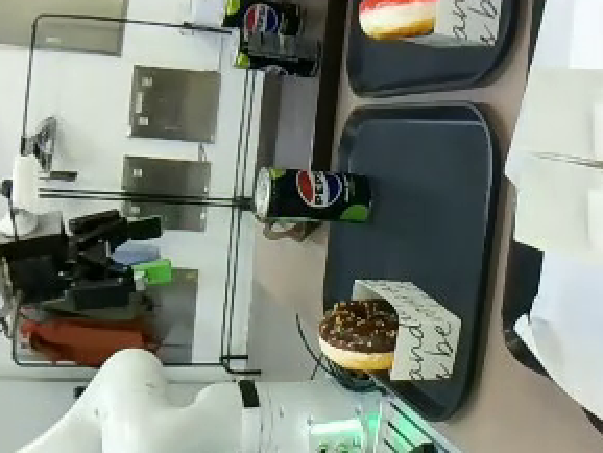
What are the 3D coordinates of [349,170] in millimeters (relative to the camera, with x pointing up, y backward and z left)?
(64, -852, -54)

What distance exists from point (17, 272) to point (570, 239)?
1.721 feet

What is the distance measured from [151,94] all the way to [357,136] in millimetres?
3389

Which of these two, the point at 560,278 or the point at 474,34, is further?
the point at 474,34

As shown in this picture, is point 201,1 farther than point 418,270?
Yes

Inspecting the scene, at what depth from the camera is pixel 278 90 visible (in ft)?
3.768

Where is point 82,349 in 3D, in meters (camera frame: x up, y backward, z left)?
(-0.660, -3.996, 1.208)

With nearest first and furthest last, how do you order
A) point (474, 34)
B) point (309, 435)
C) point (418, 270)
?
point (474, 34) → point (418, 270) → point (309, 435)

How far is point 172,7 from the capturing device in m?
4.008

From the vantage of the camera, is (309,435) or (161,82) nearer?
(309,435)

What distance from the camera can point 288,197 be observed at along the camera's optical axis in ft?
2.476

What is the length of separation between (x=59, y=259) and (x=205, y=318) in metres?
3.562

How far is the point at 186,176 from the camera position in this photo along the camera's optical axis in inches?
162.87

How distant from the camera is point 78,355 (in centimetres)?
399.1

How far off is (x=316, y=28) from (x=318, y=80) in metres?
0.081

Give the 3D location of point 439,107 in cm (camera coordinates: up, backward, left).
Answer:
(10.5, -64.6, -11.9)

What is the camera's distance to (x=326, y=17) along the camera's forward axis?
36.11 inches

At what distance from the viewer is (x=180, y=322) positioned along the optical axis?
13.837 feet

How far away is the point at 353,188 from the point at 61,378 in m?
3.720

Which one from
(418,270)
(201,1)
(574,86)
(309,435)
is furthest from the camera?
(201,1)

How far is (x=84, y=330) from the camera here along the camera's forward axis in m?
4.007

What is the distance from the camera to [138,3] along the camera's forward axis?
3.966 meters

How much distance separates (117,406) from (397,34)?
0.653 meters
